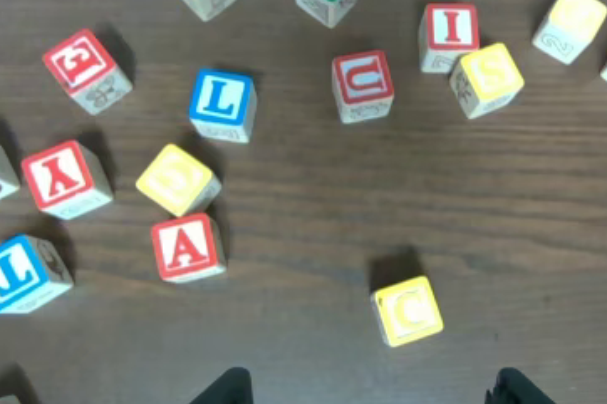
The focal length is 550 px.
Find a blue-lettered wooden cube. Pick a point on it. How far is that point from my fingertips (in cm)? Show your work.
Where the fingertips would meet: pixel (362, 399), depth ~ 9.5 cm
Blue-lettered wooden cube: pixel (22, 275), depth ~ 27.4 cm
Forward = object depth - fingertip depth = 27.4 - 9.5 = 17.9 cm
Right of the fingertips ~ -17.4 cm
Down from the fingertips ~ 0.1 cm
Distance = sqrt(forward**2 + right**2 + down**2) = sqrt(17.9**2 + (-17.4)**2 + 0.1**2) = 25.0 cm
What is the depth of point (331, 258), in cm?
31.9
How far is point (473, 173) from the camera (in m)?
0.34
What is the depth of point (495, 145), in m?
0.34
